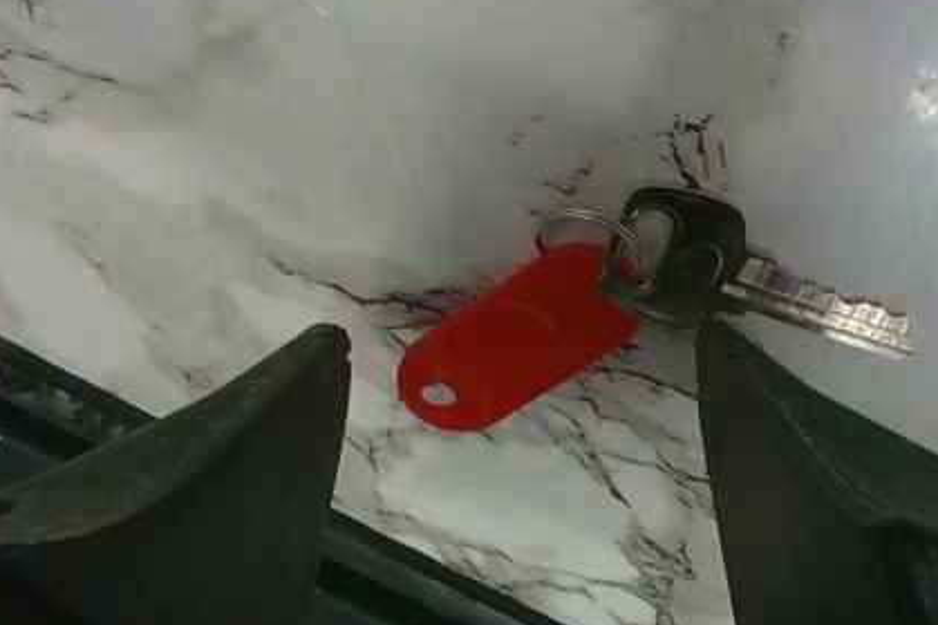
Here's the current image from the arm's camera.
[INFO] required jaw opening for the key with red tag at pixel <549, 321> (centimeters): 2
